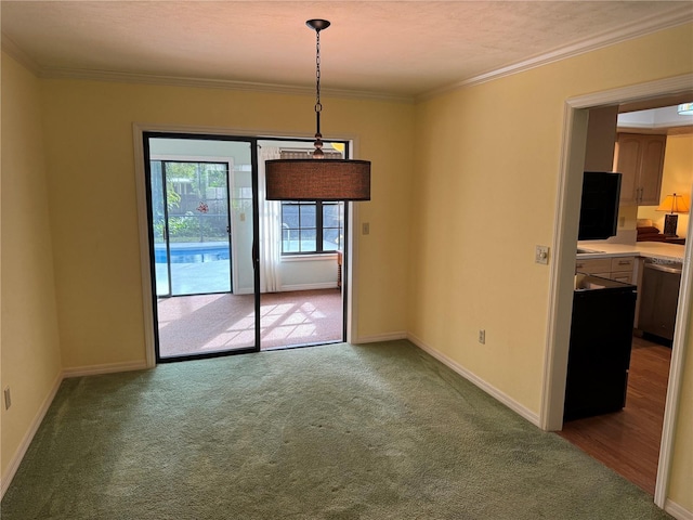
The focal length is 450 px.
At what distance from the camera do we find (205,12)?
2232 mm

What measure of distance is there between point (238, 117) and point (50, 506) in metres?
3.06

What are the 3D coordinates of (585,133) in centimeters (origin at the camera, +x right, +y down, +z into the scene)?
(147, -78, 279)

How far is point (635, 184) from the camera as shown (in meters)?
5.28

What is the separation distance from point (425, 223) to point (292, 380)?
1947mm

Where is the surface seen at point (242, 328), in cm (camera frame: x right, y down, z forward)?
(-110, 72, 477)

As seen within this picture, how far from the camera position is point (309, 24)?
2373 millimetres

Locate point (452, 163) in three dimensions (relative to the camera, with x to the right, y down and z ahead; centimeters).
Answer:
(92, -85, 395)

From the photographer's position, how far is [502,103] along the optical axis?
10.9 feet

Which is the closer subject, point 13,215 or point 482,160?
point 13,215

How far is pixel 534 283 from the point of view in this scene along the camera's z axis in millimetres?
3121

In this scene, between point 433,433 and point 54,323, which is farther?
point 54,323

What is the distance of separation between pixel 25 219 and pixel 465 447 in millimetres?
3219

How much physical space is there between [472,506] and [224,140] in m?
3.40

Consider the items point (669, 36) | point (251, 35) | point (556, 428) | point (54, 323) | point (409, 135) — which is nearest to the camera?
point (669, 36)

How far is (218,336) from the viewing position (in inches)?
184

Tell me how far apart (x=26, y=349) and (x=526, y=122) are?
3.63 m

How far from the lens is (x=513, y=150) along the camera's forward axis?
323 centimetres

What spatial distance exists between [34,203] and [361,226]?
8.81 feet

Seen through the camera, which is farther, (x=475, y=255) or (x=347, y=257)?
(x=347, y=257)

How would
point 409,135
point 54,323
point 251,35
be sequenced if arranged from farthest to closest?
point 409,135
point 54,323
point 251,35

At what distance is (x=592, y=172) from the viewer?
328 centimetres

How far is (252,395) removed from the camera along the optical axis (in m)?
3.51
